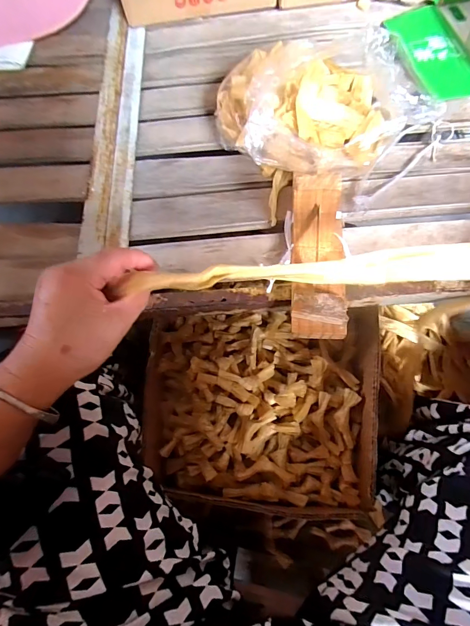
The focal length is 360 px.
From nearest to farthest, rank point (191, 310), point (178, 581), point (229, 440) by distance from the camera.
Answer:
point (178, 581)
point (191, 310)
point (229, 440)

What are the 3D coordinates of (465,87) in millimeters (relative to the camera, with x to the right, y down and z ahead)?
(342, -336, 536)

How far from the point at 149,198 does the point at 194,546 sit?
1.443 feet

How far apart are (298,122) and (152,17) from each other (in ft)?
1.385

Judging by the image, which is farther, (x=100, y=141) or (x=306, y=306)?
(x=100, y=141)

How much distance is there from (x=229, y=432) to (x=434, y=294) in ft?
1.060

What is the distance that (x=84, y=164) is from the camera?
1.792ft

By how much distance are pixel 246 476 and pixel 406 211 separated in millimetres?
412

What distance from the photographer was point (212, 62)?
2.020 ft

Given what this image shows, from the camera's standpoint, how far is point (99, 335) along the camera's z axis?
0.260 meters

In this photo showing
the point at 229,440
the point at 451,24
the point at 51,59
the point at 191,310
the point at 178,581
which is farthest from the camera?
the point at 51,59

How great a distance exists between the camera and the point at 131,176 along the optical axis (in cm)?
52.7

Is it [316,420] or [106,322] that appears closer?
[106,322]

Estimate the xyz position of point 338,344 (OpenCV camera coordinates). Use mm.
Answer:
(167, 51, 583)

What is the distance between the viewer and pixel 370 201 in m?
0.461

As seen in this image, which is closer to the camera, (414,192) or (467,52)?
(414,192)

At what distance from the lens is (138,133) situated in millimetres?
563

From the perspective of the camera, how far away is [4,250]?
497mm

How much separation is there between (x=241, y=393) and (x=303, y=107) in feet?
1.287

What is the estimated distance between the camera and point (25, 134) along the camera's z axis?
0.579 m

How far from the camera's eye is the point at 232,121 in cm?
49.3

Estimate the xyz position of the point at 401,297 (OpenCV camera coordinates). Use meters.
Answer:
(0.199, -0.018, 0.431)

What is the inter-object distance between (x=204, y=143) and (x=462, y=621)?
606mm
